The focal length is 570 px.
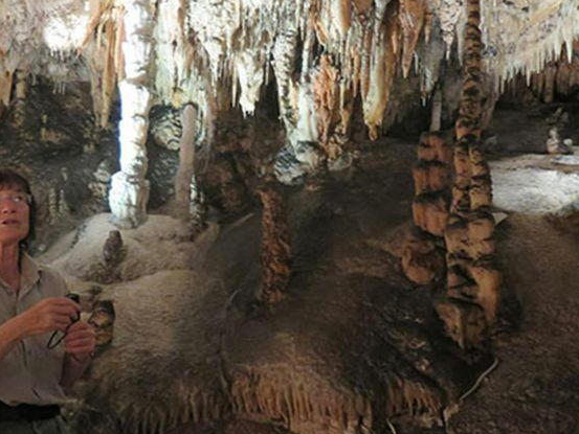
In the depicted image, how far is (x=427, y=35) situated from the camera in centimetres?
1012

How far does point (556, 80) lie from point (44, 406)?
16138 millimetres

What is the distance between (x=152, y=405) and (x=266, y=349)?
1246 mm

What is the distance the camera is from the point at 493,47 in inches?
460

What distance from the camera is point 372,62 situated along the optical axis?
33.5 ft

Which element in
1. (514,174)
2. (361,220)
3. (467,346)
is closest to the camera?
(467,346)

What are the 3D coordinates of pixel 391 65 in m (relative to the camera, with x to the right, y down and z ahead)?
(1.84, -2.75, 10.33)

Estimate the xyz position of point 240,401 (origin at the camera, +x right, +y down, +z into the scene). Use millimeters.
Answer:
(-486, 1814, 5541)

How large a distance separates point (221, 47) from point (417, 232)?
582cm

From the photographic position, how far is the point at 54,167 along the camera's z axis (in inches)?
467

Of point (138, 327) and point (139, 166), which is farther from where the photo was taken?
point (139, 166)

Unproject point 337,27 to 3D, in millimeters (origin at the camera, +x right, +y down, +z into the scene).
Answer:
(810, -3201, 9605)

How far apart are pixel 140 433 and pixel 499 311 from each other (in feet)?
12.4

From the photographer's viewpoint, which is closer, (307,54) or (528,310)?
(528,310)

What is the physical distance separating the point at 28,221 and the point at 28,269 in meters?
0.20

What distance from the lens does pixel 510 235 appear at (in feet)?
23.2

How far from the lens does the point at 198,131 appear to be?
12.8 meters

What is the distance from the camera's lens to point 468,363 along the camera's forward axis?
5408 millimetres

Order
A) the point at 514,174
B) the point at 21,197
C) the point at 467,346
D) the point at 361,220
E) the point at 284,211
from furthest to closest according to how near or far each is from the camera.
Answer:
the point at 514,174, the point at 361,220, the point at 284,211, the point at 467,346, the point at 21,197

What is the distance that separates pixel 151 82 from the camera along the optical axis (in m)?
12.2

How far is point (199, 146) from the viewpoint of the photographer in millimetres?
12545

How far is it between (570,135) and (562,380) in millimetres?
9354
